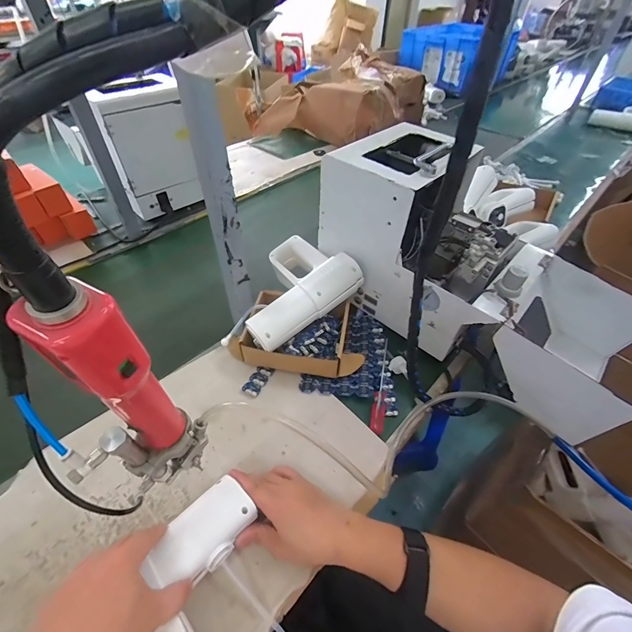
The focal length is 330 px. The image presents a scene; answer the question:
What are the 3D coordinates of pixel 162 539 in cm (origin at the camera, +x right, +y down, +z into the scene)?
(-15.8, 23.0, 33.9)

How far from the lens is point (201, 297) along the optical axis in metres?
0.883

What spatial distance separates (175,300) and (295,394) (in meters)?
0.504

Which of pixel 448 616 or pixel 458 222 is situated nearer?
pixel 448 616

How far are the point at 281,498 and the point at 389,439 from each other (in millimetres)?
189

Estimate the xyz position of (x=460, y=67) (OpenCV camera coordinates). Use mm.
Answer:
(667, -1148, 1527)

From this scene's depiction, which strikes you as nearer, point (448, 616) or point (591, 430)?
point (448, 616)

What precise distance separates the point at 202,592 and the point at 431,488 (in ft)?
3.103

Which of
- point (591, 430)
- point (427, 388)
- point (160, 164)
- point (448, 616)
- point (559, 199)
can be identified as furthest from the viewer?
point (559, 199)

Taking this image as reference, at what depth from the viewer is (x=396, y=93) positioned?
1126 millimetres

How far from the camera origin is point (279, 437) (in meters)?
0.485

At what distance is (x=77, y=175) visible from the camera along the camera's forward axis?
3.381 feet

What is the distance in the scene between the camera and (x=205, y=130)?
36.3 centimetres

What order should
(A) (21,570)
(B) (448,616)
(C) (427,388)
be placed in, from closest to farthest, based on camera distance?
(B) (448,616) < (A) (21,570) < (C) (427,388)

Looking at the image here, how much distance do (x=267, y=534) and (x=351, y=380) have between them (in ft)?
0.813

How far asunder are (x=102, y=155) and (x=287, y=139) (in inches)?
30.09

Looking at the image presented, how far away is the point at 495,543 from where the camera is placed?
0.620 metres

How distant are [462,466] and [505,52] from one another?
2072 millimetres

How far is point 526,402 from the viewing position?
19.66 inches

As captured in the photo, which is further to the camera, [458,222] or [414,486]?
[414,486]

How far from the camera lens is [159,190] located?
0.827m

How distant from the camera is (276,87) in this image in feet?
7.258

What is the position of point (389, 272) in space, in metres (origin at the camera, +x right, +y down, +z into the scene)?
(0.122, -0.072, 0.545)
